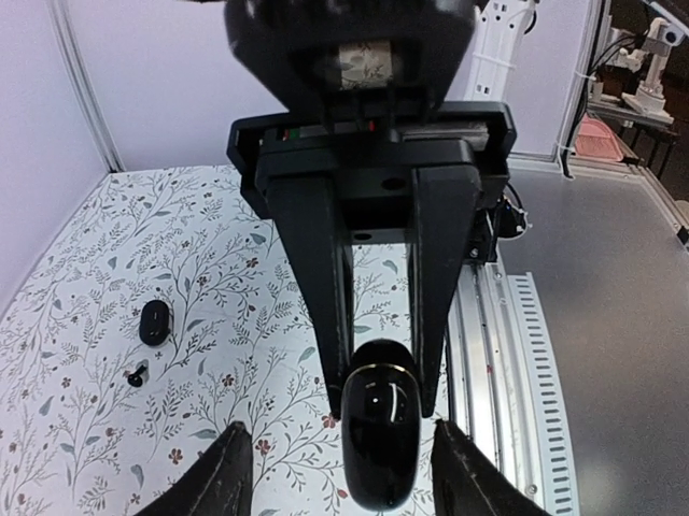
is the camera less than 33 in away from the spot at pixel column 540, row 14 Answer: Yep.
Estimate the distance between the camera and the spot at pixel column 222, row 381. Answer: 14.9 in.
Can you tell how far the spot at pixel column 651, row 137 is from the camera? Answer: Around 48.3 in.
How do the spot at pixel column 524, row 477 and the spot at pixel column 537, row 162 compare, which is closer to the camera? Answer: The spot at pixel column 524, row 477 is the nearer one.
Give me the range from the camera to the spot at pixel column 173, row 172. Answer: Close to 27.6 in.
